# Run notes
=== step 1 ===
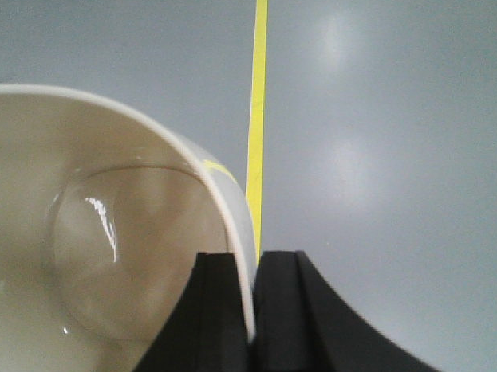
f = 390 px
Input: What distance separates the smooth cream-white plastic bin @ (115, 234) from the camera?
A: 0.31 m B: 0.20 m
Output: B
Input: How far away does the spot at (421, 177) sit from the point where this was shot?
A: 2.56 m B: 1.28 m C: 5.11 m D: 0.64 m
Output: B
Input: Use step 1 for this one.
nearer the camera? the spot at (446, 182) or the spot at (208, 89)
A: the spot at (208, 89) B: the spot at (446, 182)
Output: B
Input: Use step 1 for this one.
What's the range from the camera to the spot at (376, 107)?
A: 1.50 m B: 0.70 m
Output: A
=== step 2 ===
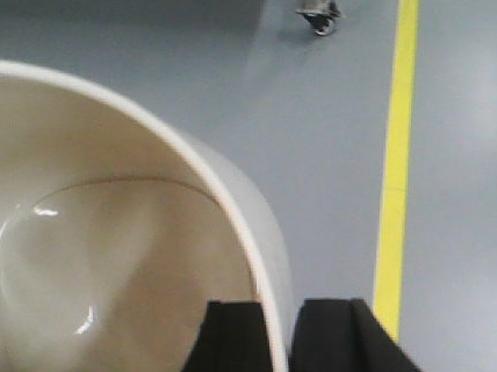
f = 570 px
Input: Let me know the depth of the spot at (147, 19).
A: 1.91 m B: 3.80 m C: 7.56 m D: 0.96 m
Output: A
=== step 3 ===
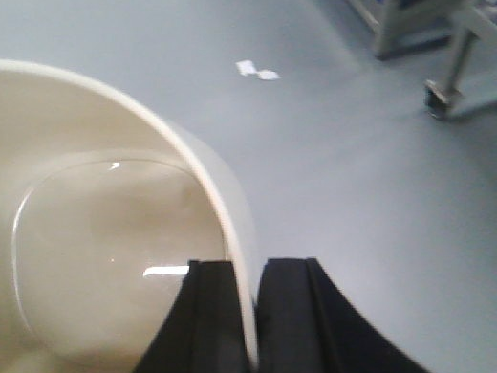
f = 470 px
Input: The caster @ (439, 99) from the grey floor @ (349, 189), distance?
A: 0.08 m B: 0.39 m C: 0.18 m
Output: B
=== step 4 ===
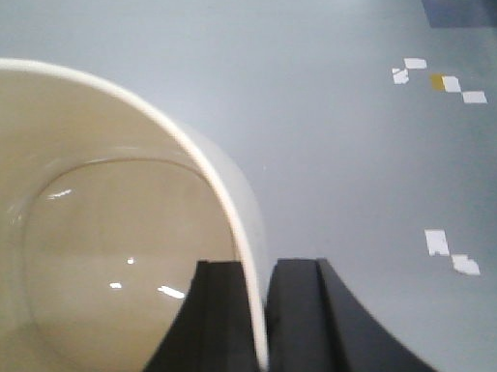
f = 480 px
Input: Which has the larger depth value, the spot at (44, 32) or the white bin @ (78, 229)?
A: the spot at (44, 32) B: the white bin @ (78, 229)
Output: A
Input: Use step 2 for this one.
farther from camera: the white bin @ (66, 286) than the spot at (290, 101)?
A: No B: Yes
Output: A
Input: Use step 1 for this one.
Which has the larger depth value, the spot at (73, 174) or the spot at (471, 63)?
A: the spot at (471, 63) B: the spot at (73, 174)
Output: A
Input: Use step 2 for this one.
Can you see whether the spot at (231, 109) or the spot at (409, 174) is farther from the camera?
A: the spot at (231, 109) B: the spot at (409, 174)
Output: A
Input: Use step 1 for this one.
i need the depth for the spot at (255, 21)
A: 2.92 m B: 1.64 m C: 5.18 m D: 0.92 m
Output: B
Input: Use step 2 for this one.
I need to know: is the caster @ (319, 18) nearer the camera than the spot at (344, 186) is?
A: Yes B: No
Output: B
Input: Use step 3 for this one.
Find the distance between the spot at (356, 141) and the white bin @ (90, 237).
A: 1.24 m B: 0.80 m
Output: A
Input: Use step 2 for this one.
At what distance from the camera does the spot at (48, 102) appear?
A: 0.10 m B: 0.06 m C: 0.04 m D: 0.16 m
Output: D
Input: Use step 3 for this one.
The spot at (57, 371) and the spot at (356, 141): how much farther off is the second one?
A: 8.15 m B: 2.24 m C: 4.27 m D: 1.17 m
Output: D
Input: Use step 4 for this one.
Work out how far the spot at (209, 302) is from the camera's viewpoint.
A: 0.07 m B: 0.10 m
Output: B
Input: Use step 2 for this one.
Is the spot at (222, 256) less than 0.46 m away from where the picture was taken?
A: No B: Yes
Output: B
